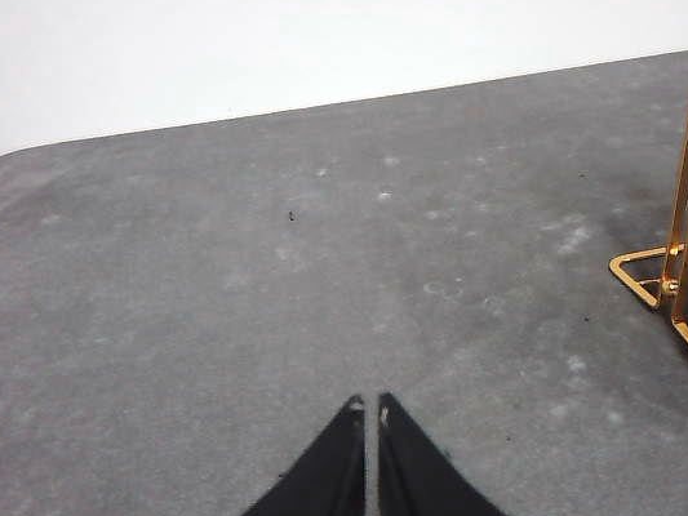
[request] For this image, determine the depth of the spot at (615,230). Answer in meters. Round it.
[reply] ~0.39m
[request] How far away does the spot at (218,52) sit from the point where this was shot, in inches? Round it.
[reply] ~27in
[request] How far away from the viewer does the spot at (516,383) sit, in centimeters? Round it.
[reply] ~28cm
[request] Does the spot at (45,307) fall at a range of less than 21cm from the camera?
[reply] no
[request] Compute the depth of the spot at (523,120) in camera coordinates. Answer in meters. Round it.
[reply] ~0.59m
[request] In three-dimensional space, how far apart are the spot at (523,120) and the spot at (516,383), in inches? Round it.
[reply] ~15in
